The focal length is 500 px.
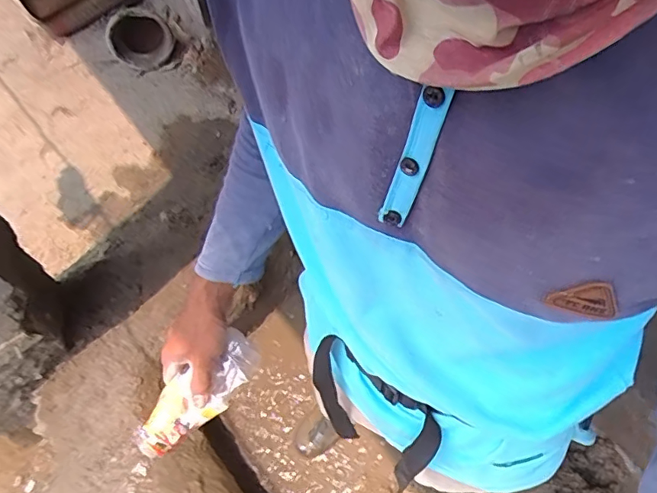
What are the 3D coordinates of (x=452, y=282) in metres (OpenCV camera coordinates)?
(0.074, 0.022, 0.294)

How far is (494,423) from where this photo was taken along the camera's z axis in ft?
1.374

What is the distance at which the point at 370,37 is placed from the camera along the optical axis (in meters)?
0.207

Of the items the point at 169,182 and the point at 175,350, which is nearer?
the point at 175,350

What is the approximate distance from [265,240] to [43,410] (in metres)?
0.954

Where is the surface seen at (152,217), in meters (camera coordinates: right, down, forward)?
(-0.614, -0.103, 1.813)

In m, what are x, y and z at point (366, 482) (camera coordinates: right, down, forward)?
(0.100, 0.612, 1.297)

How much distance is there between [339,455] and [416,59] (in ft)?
4.241

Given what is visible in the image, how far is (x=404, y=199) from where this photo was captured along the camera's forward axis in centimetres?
27.3

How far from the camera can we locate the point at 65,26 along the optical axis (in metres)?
2.413

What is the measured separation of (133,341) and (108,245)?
1.786 ft

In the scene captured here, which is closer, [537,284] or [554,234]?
[554,234]

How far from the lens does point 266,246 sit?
599 millimetres

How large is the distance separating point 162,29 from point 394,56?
95.10 inches

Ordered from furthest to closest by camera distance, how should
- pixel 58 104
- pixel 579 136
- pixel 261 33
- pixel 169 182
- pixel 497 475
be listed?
pixel 58 104 > pixel 169 182 > pixel 497 475 > pixel 261 33 > pixel 579 136

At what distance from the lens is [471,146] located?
22.2 centimetres

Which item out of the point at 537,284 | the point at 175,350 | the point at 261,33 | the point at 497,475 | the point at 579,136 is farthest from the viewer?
the point at 175,350

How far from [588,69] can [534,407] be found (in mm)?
309

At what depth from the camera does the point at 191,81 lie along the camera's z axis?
2176mm

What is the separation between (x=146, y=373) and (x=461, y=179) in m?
1.209

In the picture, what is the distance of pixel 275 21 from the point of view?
272mm

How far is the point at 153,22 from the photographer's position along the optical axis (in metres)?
2.314

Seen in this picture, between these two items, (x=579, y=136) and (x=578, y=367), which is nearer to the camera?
(x=579, y=136)
